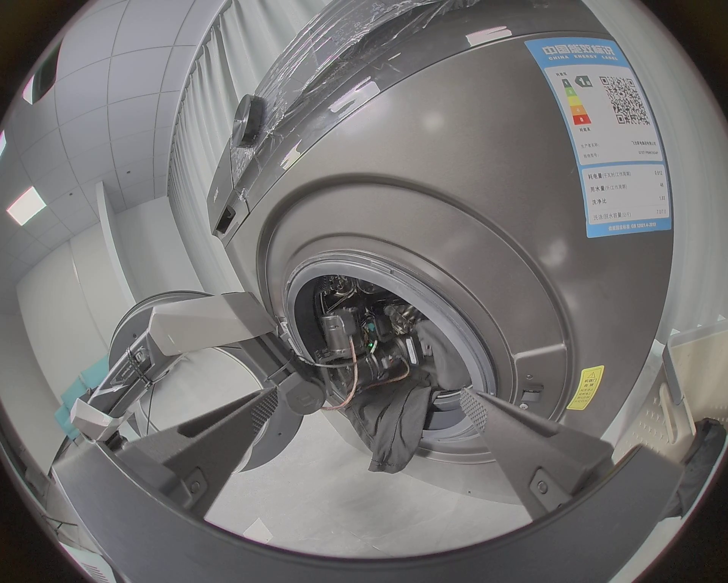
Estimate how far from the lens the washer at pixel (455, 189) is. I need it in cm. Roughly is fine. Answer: 10
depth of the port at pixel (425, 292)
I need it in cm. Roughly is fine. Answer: 15
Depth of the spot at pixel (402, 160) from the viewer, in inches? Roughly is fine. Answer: 4
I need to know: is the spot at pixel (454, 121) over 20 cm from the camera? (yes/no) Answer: no
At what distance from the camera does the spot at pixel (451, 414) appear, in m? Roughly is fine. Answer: 0.26
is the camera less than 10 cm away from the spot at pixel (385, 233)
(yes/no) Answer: no
